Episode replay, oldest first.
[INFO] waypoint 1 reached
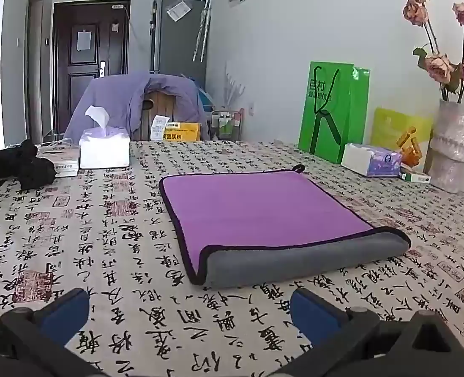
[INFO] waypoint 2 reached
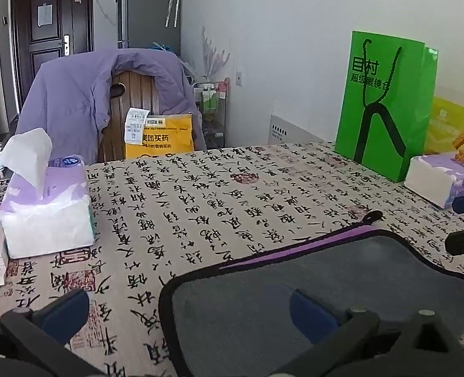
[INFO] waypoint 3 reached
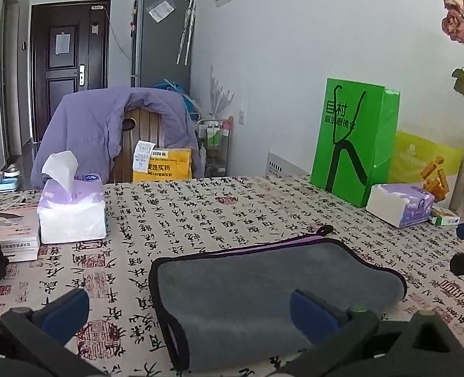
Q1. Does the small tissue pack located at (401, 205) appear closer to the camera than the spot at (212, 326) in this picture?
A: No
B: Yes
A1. A

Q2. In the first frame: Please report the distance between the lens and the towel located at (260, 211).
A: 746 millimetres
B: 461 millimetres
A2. B

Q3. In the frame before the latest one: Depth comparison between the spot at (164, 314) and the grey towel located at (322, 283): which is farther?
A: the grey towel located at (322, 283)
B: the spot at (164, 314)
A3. A

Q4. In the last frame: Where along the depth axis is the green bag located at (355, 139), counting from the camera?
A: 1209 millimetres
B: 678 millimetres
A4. B

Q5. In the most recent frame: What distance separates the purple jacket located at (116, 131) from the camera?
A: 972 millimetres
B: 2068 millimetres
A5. A

